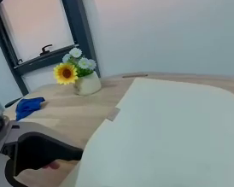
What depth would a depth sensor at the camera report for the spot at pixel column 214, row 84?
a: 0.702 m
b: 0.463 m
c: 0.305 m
b: 0.463 m
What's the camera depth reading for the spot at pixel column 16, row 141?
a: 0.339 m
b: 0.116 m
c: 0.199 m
b: 0.116 m
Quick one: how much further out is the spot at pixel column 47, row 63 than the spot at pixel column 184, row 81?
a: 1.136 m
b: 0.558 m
b: 0.558 m
